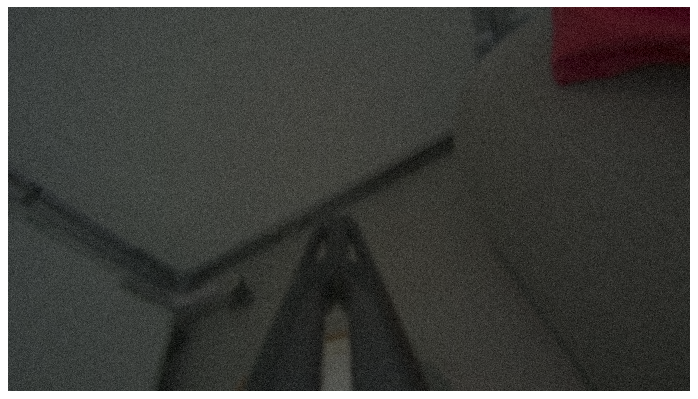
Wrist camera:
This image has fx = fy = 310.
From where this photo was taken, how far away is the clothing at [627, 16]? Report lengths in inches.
7.5 inches
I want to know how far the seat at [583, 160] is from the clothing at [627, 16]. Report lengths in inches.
3.6 inches
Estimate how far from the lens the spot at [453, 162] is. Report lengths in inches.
29.9 inches
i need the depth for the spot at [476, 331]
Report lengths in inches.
19.5 inches
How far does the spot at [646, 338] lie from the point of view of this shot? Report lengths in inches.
7.5 inches
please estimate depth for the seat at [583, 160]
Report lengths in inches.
8.9 inches
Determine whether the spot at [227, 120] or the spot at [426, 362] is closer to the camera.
The spot at [426, 362]
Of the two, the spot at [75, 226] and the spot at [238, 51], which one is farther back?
The spot at [75, 226]
